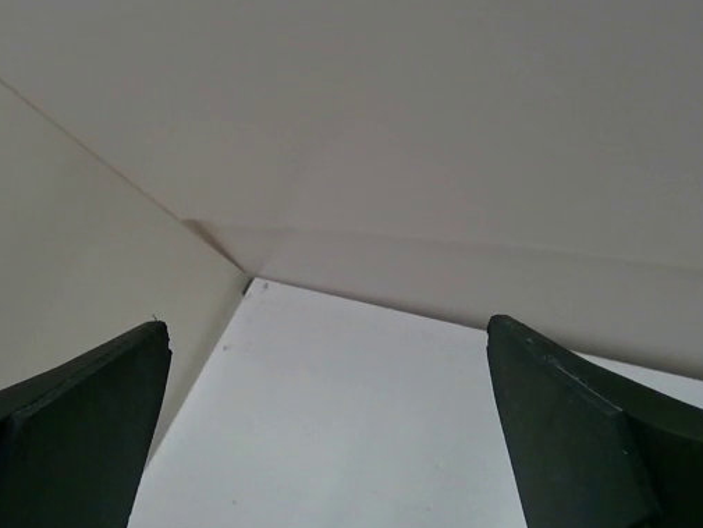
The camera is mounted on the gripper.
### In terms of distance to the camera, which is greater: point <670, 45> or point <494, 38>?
Point <494, 38>.

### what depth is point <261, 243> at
~660 mm.

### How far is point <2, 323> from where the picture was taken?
~572 mm.

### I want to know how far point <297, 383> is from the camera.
~646 mm.

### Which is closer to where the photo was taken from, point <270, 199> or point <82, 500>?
Point <82, 500>.

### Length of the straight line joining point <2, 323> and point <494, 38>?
~565 mm.

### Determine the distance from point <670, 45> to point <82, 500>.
~252 mm.

